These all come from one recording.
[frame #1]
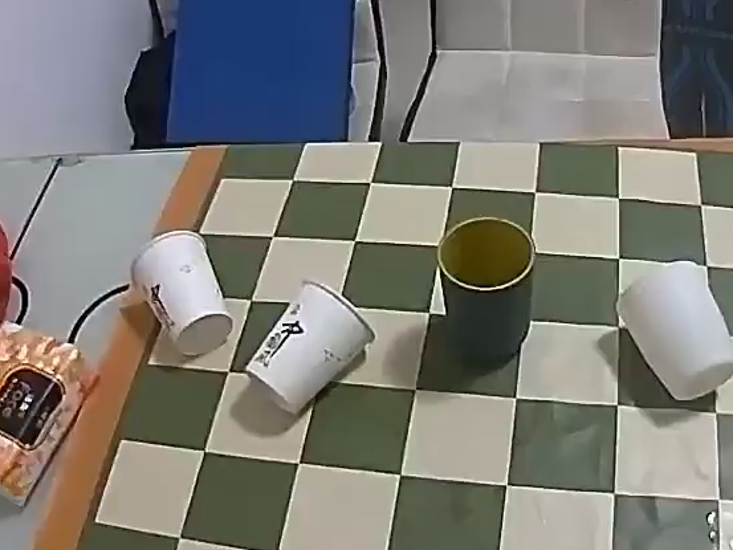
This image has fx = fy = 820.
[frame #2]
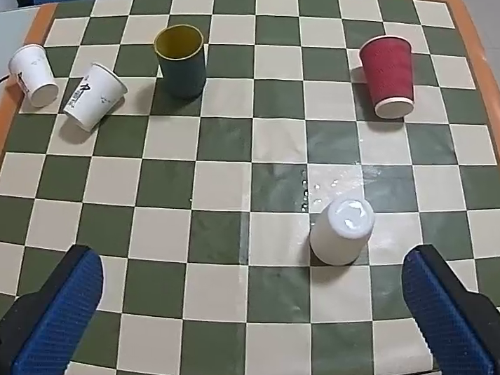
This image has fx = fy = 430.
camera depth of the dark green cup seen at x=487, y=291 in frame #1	568mm
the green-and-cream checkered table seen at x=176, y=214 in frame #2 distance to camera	561mm
